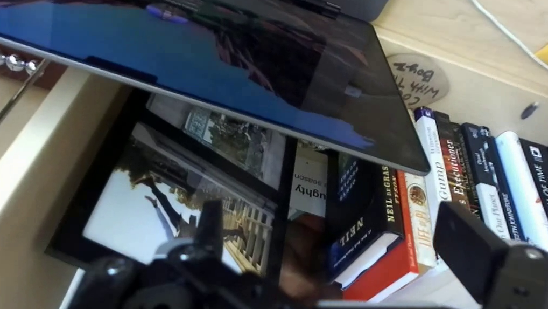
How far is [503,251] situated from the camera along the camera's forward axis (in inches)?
4.99

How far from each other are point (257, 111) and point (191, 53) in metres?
0.064

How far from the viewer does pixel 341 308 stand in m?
0.094

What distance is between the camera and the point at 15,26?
0.647ft

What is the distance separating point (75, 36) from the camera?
8.20 inches

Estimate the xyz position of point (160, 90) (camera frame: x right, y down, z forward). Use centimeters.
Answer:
(-5.6, -3.1, 19.4)

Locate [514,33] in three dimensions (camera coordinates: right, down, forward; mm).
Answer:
(246, -123, 424)

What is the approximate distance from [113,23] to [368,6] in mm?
264

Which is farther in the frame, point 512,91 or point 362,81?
point 512,91

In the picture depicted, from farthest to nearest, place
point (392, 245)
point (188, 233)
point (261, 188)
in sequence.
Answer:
point (261, 188)
point (392, 245)
point (188, 233)

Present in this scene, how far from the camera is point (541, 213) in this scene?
416 millimetres

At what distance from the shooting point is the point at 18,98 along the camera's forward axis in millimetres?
376

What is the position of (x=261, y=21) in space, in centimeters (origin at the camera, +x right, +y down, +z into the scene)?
(-1.0, -10.5, 32.0)

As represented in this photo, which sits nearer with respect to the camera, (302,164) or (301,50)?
(301,50)

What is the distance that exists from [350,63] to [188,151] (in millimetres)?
167

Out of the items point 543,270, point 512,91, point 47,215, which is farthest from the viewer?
point 512,91

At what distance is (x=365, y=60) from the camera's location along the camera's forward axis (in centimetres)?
32.4

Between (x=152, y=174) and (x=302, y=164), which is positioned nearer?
(x=152, y=174)

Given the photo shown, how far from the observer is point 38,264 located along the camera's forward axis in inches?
10.97

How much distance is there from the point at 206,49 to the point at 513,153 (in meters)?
0.396

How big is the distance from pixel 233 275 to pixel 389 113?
7.36 inches

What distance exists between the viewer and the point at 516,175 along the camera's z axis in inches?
17.77

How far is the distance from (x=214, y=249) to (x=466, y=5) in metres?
0.394
